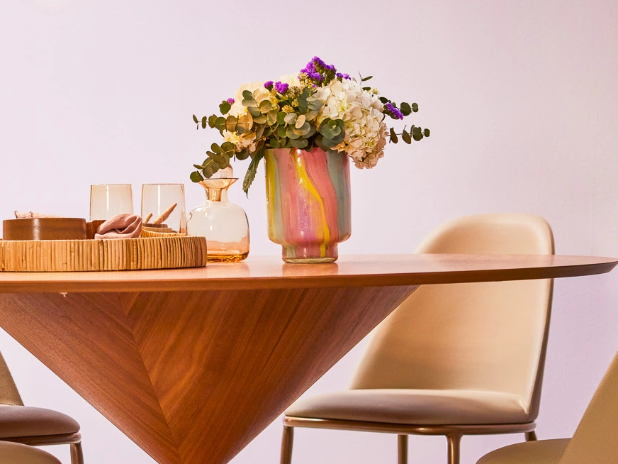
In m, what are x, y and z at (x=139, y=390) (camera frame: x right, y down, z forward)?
(-0.32, 0.30, 2.51)

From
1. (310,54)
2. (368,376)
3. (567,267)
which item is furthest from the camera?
(310,54)

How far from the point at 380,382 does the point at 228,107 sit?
1.03m

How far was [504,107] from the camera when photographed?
3.82 metres

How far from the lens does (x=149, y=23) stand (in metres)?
4.21

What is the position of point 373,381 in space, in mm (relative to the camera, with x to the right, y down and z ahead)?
(165, 380, 3434)

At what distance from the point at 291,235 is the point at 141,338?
0.45 meters

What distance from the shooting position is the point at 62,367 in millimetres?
2593

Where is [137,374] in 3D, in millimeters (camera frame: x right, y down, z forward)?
(-318, 264, 2466)

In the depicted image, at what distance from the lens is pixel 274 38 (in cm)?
407

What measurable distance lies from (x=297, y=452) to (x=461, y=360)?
34.1 inches

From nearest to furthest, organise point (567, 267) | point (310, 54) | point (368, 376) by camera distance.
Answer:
point (567, 267) < point (368, 376) < point (310, 54)

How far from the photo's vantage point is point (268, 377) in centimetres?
251

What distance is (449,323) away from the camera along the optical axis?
11.2 feet

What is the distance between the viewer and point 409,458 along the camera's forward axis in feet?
13.0

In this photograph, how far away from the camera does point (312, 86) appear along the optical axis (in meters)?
2.67

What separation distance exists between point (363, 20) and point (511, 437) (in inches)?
50.3

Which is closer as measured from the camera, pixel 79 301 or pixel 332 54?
pixel 79 301

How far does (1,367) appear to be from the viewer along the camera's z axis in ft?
10.8

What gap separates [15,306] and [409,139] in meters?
0.85

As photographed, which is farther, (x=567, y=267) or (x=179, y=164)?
(x=179, y=164)

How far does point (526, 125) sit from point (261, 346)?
5.17 ft

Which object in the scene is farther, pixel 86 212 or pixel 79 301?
pixel 86 212
